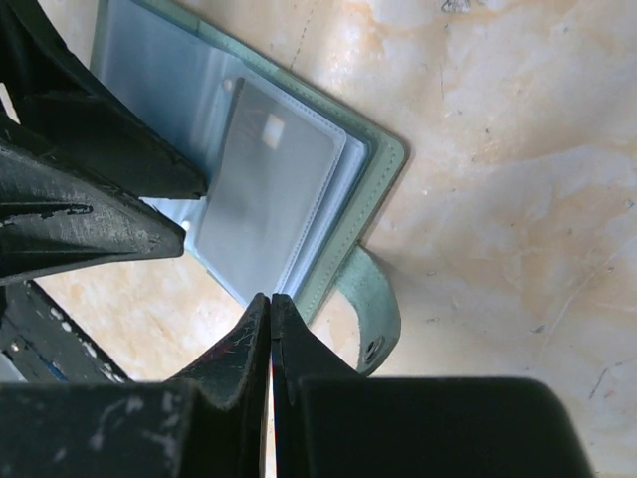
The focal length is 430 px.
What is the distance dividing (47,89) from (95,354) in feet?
0.694

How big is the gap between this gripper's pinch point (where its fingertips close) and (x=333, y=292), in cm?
3.3

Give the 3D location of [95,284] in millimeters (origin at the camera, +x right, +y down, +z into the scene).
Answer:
(-153, 31, 282)

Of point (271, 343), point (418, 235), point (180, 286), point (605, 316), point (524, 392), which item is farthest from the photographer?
point (180, 286)

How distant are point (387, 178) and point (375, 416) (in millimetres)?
122

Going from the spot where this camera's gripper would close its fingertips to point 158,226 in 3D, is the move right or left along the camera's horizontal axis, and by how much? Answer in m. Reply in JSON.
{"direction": "left", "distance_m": 0.042}

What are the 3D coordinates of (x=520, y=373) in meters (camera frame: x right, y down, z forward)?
(0.066, 0.044, 0.145)

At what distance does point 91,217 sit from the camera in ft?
0.478

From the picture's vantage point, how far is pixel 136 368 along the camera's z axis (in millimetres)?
280

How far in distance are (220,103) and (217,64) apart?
0.015 m

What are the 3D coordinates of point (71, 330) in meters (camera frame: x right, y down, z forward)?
(-0.193, 0.071, 0.319)

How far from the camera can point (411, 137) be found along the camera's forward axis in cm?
14.3

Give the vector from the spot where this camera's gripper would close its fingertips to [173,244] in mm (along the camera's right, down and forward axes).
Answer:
(-38, -19, 9)

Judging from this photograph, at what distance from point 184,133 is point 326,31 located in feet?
0.257

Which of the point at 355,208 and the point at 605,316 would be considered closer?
the point at 605,316

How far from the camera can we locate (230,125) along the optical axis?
172 mm

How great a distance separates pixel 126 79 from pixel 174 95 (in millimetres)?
35

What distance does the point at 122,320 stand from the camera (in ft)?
0.897

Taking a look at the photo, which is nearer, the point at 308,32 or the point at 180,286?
the point at 308,32

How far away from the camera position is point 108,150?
0.590ft

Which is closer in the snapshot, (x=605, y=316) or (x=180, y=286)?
(x=605, y=316)

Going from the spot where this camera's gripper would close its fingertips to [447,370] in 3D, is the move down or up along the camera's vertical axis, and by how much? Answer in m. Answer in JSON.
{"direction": "down", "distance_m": 0.026}

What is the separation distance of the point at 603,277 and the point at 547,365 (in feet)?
0.109

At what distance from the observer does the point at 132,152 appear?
0.181 meters

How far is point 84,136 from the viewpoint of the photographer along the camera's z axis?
0.176 m

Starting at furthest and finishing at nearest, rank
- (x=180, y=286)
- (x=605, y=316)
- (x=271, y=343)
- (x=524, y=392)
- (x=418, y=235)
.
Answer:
1. (x=180, y=286)
2. (x=418, y=235)
3. (x=605, y=316)
4. (x=271, y=343)
5. (x=524, y=392)

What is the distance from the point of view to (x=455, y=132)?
0.136 m
